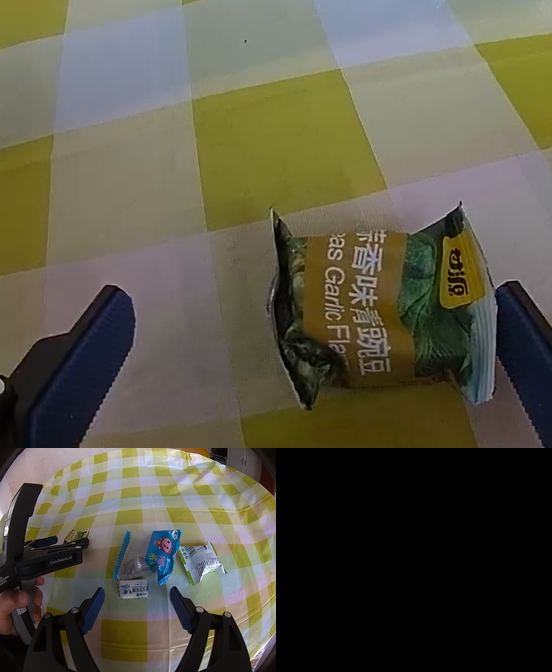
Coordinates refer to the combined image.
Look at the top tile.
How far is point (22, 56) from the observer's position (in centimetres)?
18.4

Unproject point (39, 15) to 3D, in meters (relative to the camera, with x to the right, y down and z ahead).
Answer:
(-0.116, -0.095, 0.192)

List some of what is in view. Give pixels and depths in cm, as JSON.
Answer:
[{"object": "tablecloth", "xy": [280, 127], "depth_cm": 16.0}]

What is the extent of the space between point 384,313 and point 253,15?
136 millimetres

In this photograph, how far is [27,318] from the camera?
137 millimetres

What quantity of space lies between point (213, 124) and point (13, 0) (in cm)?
13.8

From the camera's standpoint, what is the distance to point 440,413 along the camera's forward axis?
0.11 metres

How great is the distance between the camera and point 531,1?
17.6 centimetres

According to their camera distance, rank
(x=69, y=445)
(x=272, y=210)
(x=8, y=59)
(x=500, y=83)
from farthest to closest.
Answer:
(x=8, y=59)
(x=500, y=83)
(x=272, y=210)
(x=69, y=445)

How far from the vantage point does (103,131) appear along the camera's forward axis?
0.547 feet

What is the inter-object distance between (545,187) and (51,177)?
171mm

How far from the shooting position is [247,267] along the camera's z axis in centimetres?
13.8

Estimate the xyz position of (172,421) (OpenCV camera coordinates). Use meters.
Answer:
(-0.028, 0.054, 0.119)

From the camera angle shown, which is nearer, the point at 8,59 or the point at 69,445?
the point at 69,445

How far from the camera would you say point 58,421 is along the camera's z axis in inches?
2.92

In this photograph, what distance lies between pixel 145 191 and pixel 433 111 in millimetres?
102

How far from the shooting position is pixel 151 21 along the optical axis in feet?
0.61

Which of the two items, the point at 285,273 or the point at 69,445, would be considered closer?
the point at 69,445
